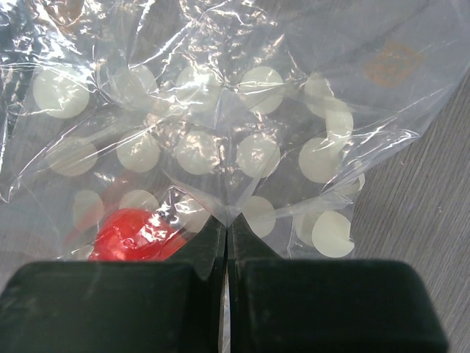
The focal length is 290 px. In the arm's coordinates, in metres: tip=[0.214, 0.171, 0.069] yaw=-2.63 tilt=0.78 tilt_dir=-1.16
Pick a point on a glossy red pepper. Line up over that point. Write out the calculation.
Glossy red pepper: pixel (133, 234)
Where the gripper would land: (221, 198)
Error right in the picture: about -0.058 m
Error up in the picture: about -0.021 m
Picture right, in the arm's axes = (cos(yaw), sin(yaw)) = (cos(-2.63), sin(-2.63)) = (-0.872, -0.490)
Picture up, in the arm's axes = (-sin(yaw), cos(yaw)) = (0.490, -0.872)
Move = error right * picture right + error up * picture up = -0.058 * (-0.872, -0.490) + (-0.021) * (0.490, -0.872) = (0.040, 0.047) m
New position = tip + move = (0.214, 0.171) + (0.040, 0.047) = (0.254, 0.218) m
Length of the move = sqrt(0.040^2 + 0.047^2) = 0.062 m
Lined up already (within 0.02 m)? 0.062 >= 0.02, so no
